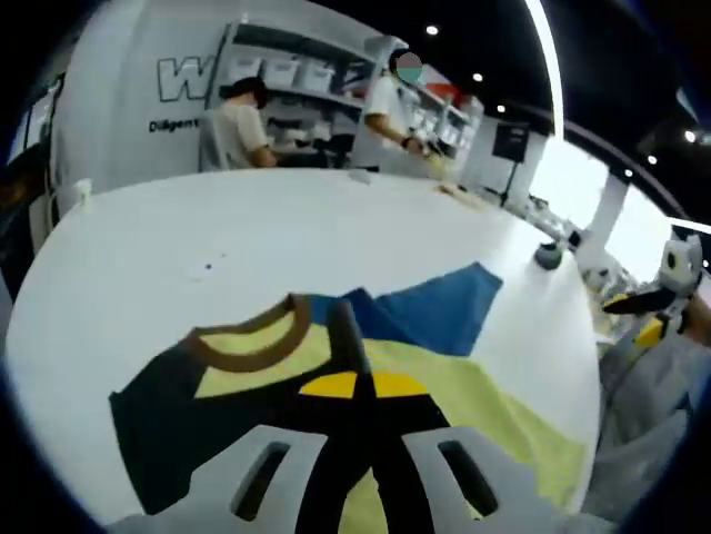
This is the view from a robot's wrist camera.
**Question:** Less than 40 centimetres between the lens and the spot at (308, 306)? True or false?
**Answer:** true

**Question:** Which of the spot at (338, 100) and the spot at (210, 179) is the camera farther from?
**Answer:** the spot at (338, 100)

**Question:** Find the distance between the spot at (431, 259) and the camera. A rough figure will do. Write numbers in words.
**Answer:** forty-seven centimetres

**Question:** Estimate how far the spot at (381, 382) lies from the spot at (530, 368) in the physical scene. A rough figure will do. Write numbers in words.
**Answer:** thirty-one centimetres

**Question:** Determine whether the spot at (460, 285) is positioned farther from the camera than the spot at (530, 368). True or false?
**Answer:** true

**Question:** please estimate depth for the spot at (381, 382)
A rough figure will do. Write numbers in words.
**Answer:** ten centimetres

